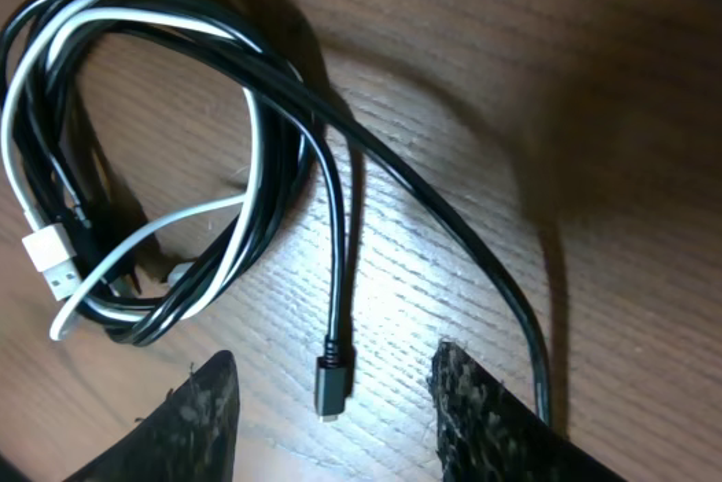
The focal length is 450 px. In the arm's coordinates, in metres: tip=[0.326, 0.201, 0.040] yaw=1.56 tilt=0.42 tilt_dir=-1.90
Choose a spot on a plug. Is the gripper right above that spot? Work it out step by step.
Plug: at (47, 243)
Spot straight below the gripper: (390, 300)
Error right in the image ≈ -0.116 m
Error up in the image ≈ 0.012 m
Image right, in the arm's axes = (cos(yaw), sin(yaw)) = (cos(1.56), sin(1.56)) = (0.011, 1.000)
Image up, in the arm's axes = (-sin(yaw), cos(yaw)) = (-1.000, 0.011)
Move = error right · image right + error up · image up = -0.116 · (0.011, 1.000) + 0.012 · (-1.000, 0.011) = (-0.013, -0.116) m
Target = tip + move = (0.326, 0.201) + (-0.013, -0.116) = (0.313, 0.085) m
Length of the move = √((-0.013)² + (-0.116)²) = 0.117 m
Lined up (within 0.02 m)? 0.117 ≥ 0.02, so no
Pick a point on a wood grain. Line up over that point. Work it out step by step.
Wood grain: at (568, 99)
Spot straight below the gripper: (390, 300)
Error right in the image ≈ 0.041 m
Error up in the image ≈ 0.061 m
Image right, in the arm's axes = (cos(yaw), sin(yaw)) = (cos(1.56), sin(1.56)) = (0.011, 1.000)
Image up, in the arm's axes = (-sin(yaw), cos(yaw)) = (-1.000, 0.011)
Move = error right · image right + error up · image up = 0.041 · (0.011, 1.000) + 0.061 · (-1.000, 0.011) = (-0.061, 0.042) m
Target = tip + move = (0.326, 0.201) + (-0.061, 0.042) = (0.265, 0.243) m
Length of the move = √((-0.061)² + 0.042²) = 0.074 m
Lined up before the move (within 0.02 m)? 0.074 ≥ 0.02, so no
